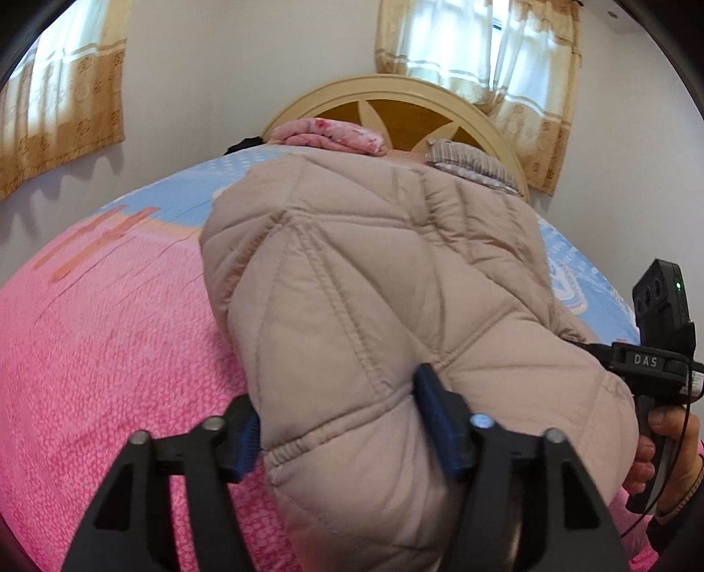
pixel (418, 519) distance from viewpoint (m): 0.066
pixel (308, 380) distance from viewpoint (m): 0.083
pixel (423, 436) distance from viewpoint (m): 0.086
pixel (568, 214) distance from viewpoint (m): 1.490
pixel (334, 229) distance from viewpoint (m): 0.111
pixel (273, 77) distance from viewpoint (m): 1.395
